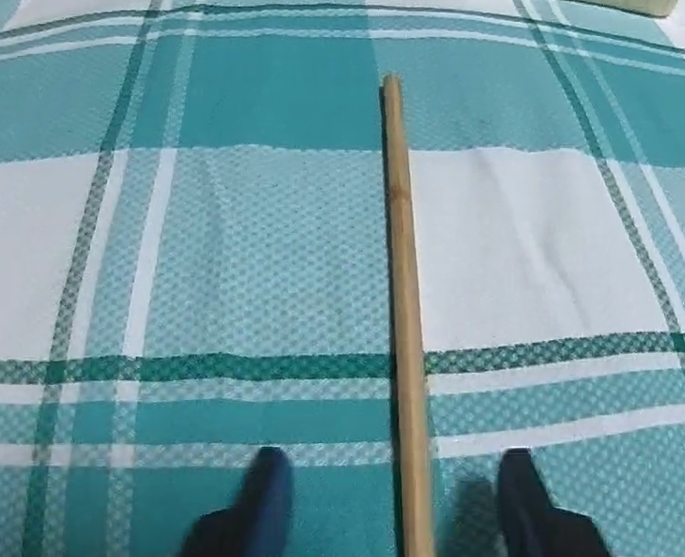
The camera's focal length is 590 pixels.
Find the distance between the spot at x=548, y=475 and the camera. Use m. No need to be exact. That's 0.13 m.
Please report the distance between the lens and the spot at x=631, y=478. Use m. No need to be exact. The camera is 0.13 m from the spot at x=631, y=478.
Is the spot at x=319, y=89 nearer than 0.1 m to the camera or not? no
